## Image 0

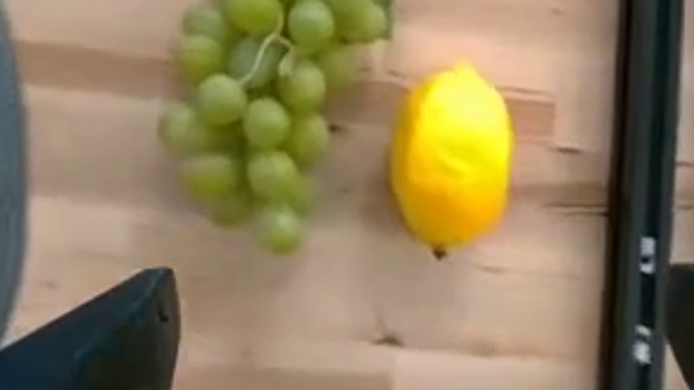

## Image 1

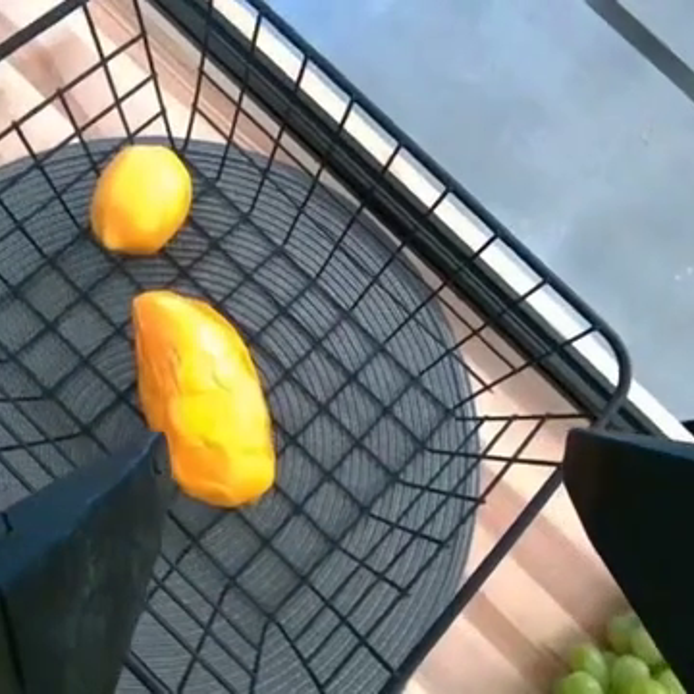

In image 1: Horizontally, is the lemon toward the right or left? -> left
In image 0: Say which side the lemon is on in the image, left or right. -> right
